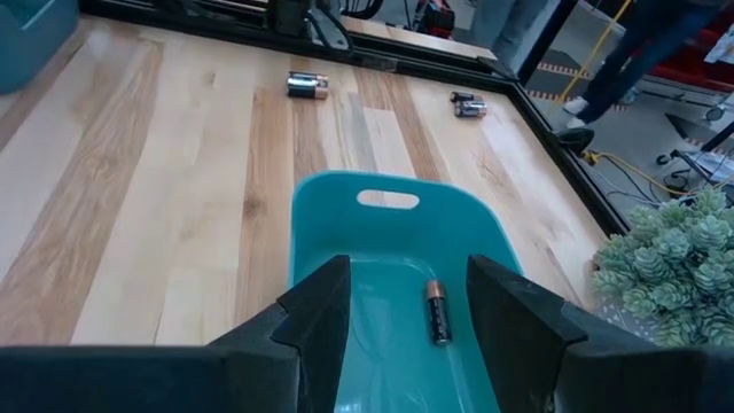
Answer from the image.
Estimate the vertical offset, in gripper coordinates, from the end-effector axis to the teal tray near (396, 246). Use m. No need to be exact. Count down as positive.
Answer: 0.08
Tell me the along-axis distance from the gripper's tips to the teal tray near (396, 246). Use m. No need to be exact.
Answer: 0.18
